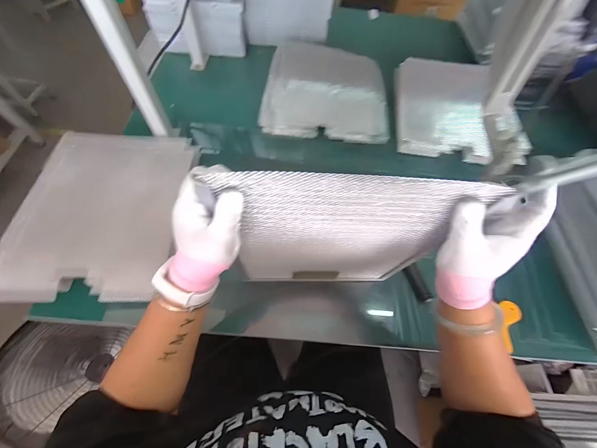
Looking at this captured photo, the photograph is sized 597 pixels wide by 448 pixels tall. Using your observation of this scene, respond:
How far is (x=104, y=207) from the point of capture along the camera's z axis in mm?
498

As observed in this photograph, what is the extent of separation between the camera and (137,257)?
51.0 cm

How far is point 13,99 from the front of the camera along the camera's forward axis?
137.1 cm

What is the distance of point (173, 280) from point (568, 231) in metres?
0.723

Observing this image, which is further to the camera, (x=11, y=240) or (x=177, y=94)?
(x=177, y=94)

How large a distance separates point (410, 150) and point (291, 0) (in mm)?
550

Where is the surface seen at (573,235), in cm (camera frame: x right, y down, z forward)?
(54.4, 2.3, 51.6)

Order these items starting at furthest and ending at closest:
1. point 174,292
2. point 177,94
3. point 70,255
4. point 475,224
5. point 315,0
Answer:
point 177,94
point 315,0
point 70,255
point 174,292
point 475,224

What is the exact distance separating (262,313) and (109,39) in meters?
0.637

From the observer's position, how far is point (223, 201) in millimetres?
232

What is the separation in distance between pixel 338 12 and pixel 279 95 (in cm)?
67.2

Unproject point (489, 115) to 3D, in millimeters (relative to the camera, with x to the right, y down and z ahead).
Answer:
(193, -109, 263)

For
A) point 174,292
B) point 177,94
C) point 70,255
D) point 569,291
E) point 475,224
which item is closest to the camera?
point 475,224

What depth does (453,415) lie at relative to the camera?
335mm

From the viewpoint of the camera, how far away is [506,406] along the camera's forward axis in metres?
0.295

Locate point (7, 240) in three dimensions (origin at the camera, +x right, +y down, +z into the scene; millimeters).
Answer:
(-520, 30, 465)

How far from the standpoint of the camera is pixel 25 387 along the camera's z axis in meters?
0.681

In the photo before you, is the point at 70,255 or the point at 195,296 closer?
the point at 195,296

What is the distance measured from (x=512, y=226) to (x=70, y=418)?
1.657ft

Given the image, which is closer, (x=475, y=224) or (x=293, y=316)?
(x=475, y=224)

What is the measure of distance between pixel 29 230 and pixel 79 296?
0.151 metres

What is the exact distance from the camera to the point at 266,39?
2.763 ft

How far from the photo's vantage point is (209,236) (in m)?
0.249
